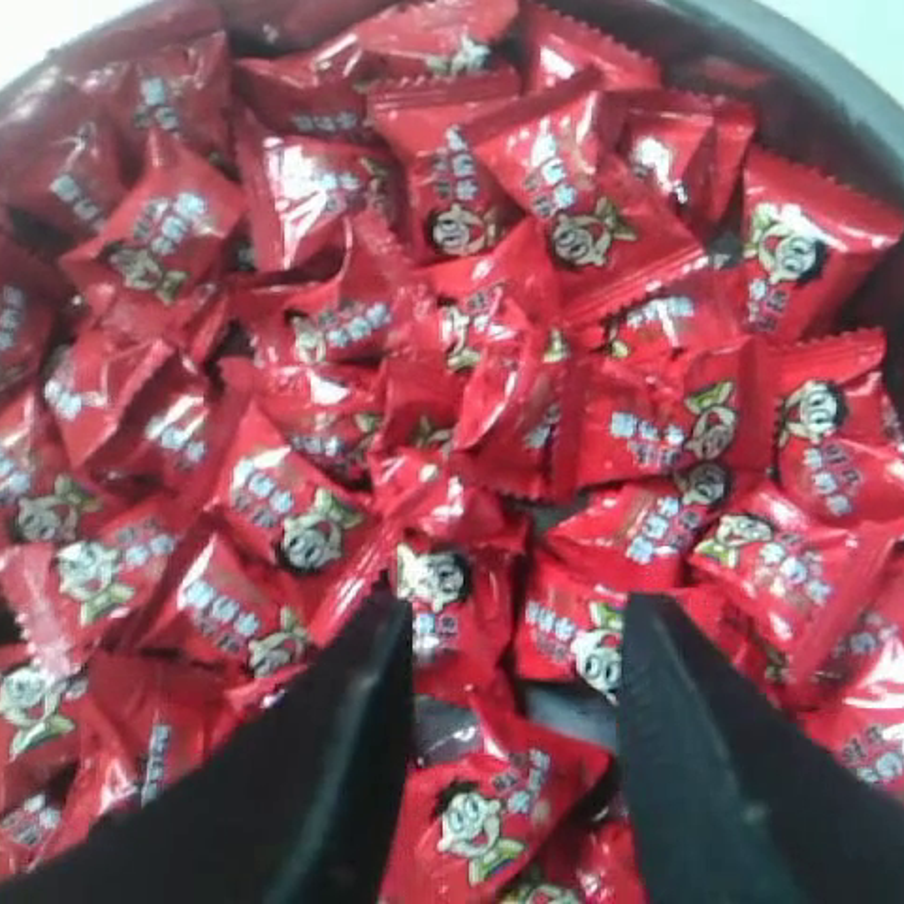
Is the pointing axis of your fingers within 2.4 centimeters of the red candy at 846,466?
no
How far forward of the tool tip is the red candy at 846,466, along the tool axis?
About 4.9 centimeters, forward only.
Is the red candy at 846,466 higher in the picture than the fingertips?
Yes.
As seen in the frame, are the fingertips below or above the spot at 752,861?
In the frame, the fingertips are above the spot at 752,861.
